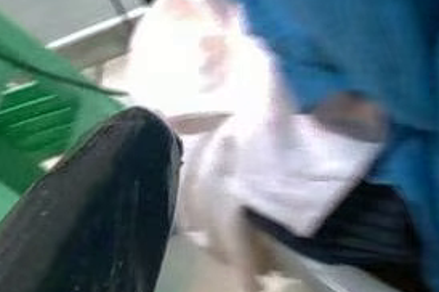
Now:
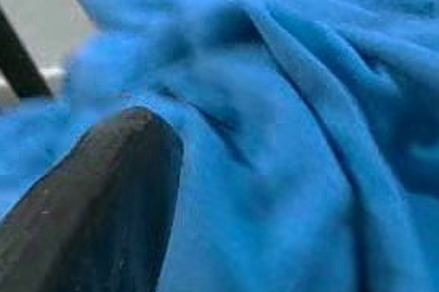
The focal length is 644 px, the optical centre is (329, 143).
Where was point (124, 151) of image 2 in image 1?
on the gripper
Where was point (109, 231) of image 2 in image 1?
on the gripper
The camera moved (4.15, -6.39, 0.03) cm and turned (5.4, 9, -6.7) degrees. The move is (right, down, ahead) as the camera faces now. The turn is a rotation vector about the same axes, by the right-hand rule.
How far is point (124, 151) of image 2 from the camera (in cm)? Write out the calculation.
Match in image 1: it moves with the camera, so can't triangulate
Depth by eye ≈ 8.3 cm
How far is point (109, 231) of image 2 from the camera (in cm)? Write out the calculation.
Match in image 1: it moves with the camera, so can't triangulate
Depth by eye ≈ 7.4 cm
